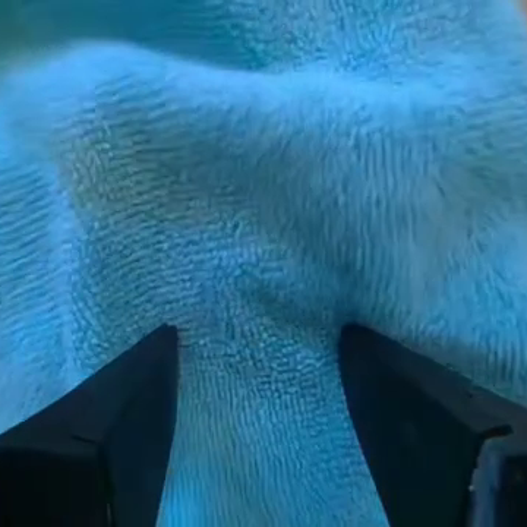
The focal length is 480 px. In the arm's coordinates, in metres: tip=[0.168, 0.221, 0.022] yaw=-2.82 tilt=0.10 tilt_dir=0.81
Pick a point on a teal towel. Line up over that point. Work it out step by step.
Teal towel: pixel (227, 220)
Spot straight below the gripper: (265, 338)
Offset right in the image ~ -0.009 m
Offset up in the image ~ 0.027 m
Image right, in the arm's axes = (cos(yaw), sin(yaw)) = (cos(-2.82), sin(-2.82)) = (-0.949, -0.316)
Image up, in the arm's axes = (-sin(yaw), cos(yaw)) = (0.316, -0.949)
Move = offset right * image right + offset up * image up = -0.009 * (-0.949, -0.316) + 0.027 * (0.316, -0.949) = (0.017, -0.023) m
New position = tip + move = (0.168, 0.221) + (0.017, -0.023) = (0.185, 0.198) m
Length of the move = sqrt(0.017**2 + (-0.023)**2) = 0.029 m
Already lined up (within 0.02 m)? 0.029 >= 0.02, so no
